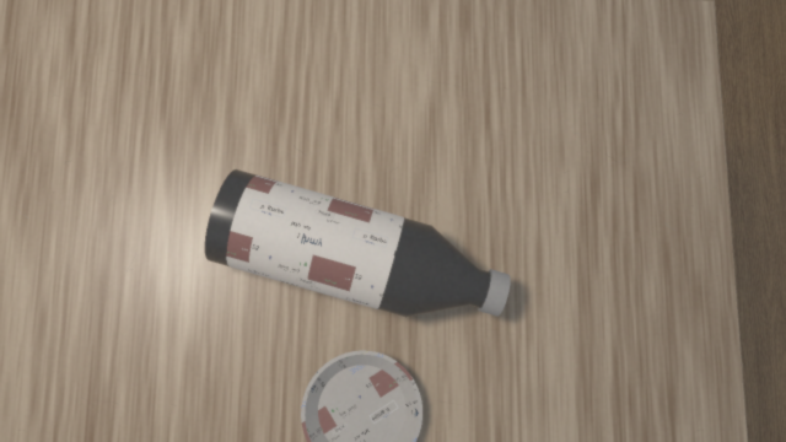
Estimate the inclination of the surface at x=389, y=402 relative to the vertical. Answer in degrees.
Approx. 90 deg
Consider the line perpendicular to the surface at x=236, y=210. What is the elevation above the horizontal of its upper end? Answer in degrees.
Approx. 86 deg
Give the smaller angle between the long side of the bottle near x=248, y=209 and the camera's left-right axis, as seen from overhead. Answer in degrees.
Approx. 16 deg
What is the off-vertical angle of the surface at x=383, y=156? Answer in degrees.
Approx. 90 deg
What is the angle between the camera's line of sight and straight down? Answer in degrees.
Approx. 9 deg
